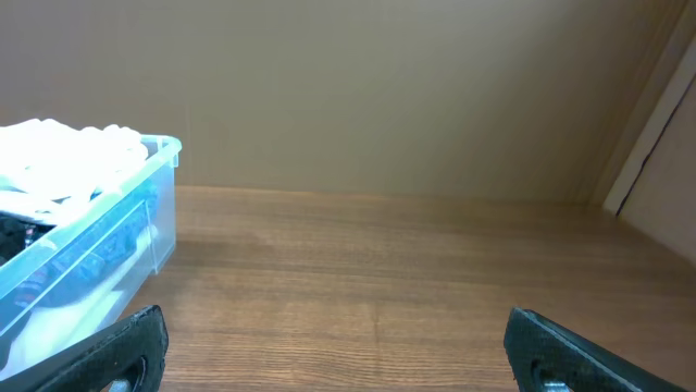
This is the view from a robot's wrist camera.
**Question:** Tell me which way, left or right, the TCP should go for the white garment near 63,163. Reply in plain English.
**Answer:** The answer is left.

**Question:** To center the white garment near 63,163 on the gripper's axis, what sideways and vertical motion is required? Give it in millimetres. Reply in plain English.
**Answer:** You'd move 259 mm left and 36 mm down.

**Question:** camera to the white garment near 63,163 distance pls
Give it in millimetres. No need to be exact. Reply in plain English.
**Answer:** Estimated at 319 mm.

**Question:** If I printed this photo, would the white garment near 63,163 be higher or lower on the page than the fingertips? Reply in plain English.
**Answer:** The white garment near 63,163 is higher in the photo.

